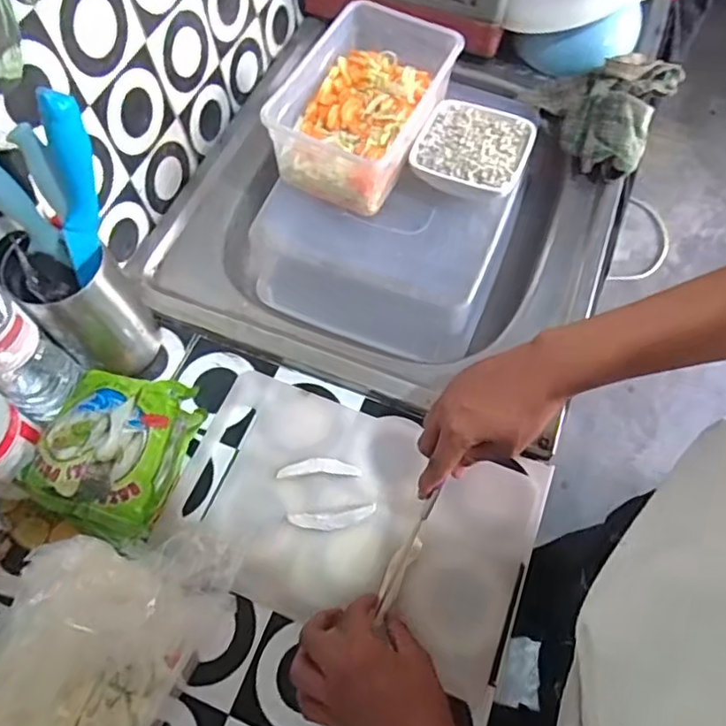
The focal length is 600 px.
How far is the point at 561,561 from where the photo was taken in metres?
0.68

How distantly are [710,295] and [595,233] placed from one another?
349mm

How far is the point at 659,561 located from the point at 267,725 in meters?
0.36

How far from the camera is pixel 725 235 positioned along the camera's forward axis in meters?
1.67

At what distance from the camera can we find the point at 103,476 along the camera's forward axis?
566mm

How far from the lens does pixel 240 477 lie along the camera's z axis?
1.971 ft

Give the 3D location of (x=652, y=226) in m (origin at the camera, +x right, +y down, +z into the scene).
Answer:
(0.847, -0.400, 1.710)

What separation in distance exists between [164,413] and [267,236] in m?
0.22

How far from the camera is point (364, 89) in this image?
27.33 inches

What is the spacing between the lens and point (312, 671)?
48.2cm

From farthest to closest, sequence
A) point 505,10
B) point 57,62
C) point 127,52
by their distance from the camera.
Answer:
point 505,10, point 127,52, point 57,62

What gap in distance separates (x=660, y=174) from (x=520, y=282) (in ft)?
4.44

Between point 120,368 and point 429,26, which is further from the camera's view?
point 429,26

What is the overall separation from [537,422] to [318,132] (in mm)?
426

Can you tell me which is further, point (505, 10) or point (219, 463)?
point (505, 10)

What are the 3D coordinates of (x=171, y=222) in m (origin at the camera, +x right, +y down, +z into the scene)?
(-0.233, -0.172, 0.724)

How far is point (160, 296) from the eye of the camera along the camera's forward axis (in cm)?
66.5

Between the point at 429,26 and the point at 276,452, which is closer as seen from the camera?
the point at 276,452

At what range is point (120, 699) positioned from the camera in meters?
0.44

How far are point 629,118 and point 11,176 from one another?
0.66 metres

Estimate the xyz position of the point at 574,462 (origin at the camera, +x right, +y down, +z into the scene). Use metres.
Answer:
(0.505, 0.236, 1.437)

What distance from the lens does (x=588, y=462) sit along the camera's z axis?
143.4 centimetres

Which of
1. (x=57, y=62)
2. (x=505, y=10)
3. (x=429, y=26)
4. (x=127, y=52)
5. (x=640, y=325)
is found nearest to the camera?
(x=640, y=325)
